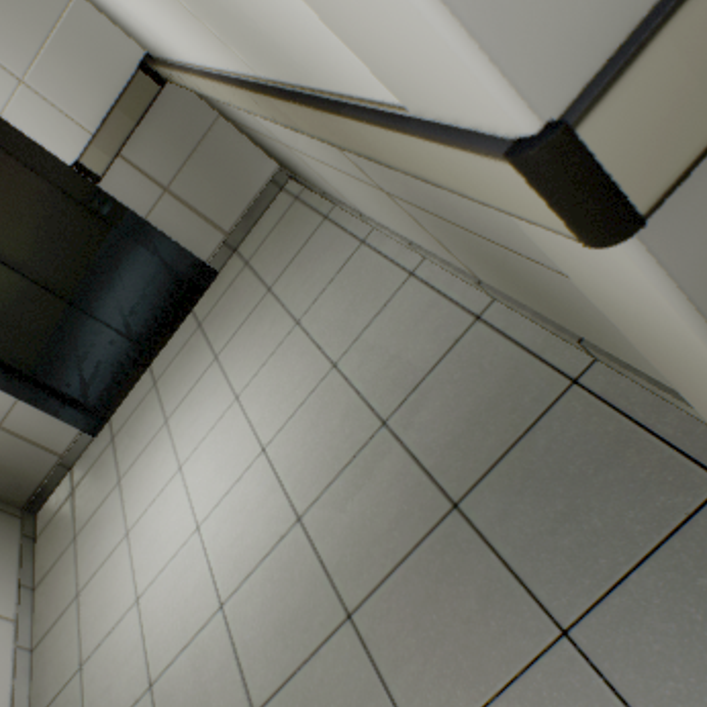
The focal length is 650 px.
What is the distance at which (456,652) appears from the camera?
1809mm

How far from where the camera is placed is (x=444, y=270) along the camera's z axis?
2711 mm

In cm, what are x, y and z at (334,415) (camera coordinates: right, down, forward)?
(-10, 26, 271)

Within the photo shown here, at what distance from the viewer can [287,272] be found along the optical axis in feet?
12.0

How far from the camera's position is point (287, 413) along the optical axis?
2.95 m

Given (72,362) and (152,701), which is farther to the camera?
(72,362)

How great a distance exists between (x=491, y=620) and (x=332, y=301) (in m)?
1.75

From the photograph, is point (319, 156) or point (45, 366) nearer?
point (319, 156)

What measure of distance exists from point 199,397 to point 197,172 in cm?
145

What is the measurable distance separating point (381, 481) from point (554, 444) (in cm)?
63

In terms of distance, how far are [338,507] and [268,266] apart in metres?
1.87

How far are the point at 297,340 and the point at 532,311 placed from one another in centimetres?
135

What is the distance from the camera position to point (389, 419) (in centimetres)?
247

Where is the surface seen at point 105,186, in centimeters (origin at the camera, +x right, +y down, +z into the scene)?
(-153, -102, 385)

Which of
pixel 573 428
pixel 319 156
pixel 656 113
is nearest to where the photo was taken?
pixel 656 113

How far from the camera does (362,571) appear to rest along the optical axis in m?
2.17

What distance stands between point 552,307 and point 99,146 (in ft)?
9.67

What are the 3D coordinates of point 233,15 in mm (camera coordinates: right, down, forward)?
(-256, -695, 1366)

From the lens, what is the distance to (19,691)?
3.20 metres

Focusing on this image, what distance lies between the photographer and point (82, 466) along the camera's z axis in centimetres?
437

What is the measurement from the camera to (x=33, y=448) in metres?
4.34

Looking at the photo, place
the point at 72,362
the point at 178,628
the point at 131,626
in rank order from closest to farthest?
the point at 178,628 < the point at 131,626 < the point at 72,362

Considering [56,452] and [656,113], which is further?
[56,452]
